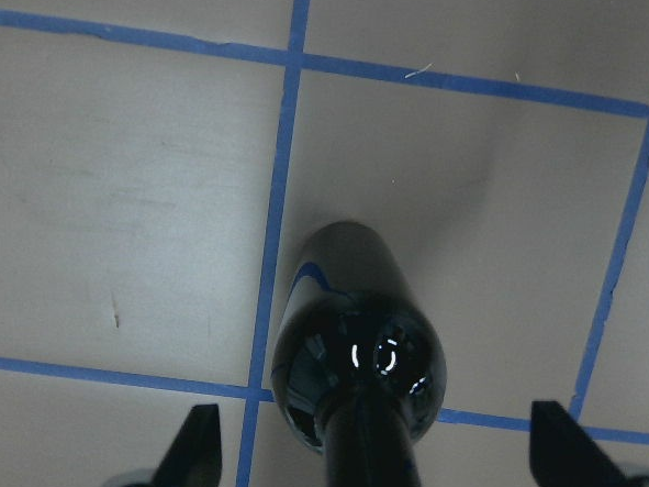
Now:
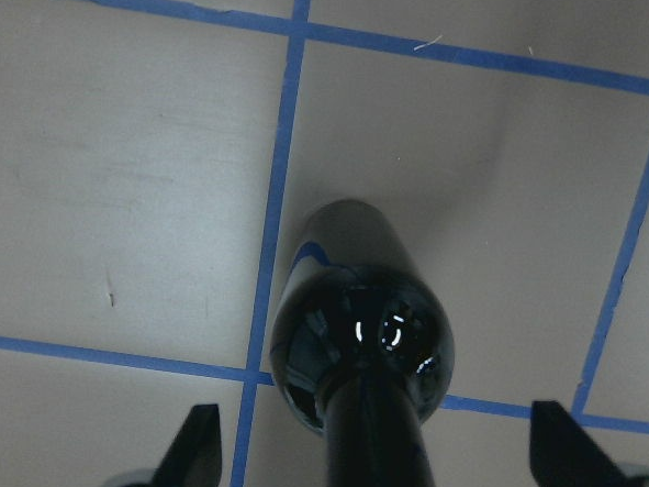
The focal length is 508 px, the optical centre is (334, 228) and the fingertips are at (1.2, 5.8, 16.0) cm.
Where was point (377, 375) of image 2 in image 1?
[371, 398]
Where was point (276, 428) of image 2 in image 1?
[277, 444]
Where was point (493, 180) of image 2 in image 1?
[484, 200]
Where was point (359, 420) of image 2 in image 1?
[357, 441]
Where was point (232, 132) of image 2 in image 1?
[232, 158]
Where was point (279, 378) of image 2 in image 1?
[280, 400]
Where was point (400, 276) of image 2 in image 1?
[392, 301]
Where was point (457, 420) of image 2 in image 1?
[454, 433]
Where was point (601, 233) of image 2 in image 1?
[590, 249]
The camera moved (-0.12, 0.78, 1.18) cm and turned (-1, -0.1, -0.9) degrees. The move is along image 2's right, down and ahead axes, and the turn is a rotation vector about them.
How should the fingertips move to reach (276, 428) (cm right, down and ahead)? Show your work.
Same point in image 1: (277, 444)
Lens distortion: small
Corrected for the turn = (277, 444) rotated by (1, 0.1, 0.9) degrees = (275, 433)
Shift in y = 433 - 428 = 5 px, too small to triangulate
Depth by eye ≈ 37.8 cm
Right of the camera = (x - centre x) × depth / focal length = (276 - 334) × 37.8 / 508 = -4.3 cm
Down from the camera = (y - centre y) × depth / focal length = (428 - 228) × 37.8 / 508 = 14.9 cm
From the fingertips = (right, down, depth) - fingertips = (-4.3, 14.9, 37.8) - (1.2, 5.8, 16.0) = (-5.5, 9.1, 21.8) cm
Is that point where the fingertips would close? no
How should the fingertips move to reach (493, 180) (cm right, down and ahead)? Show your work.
Same point in image 1: (484, 200)
Lens distortion: small
Corrected for the turn = (484, 200) rotated by (1, 0.1, 0.9) degrees = (486, 193)
Shift in y = 193 - 180 = 13 px
Pixels from centre = 193 - 228 = -35 px
Depth = (focal length × move down - pixels from centre × move ahead) / shift = (508 × 0.78 - (-35) × 1.18) / 13 = (396.24 - (-41.3)) / 13 = 437.54 / 13 = 33.7 cm
Right of the camera = (x - centre x) × depth / focal length = (493 - 334) × 33.7 / 508 = 10.5 cm
Down from the camera = (y - centre y) × depth / focal length = (180 - 228) × 33.7 / 508 = -3.2 cm
From the fingertips = (right, down, depth) - fingertips = (10.5, -3.2, 33.7) - (1.2, 5.8, 16.0) = (9.3, -9.0, 17.7) cm
Is that point where the fingertips would close? no
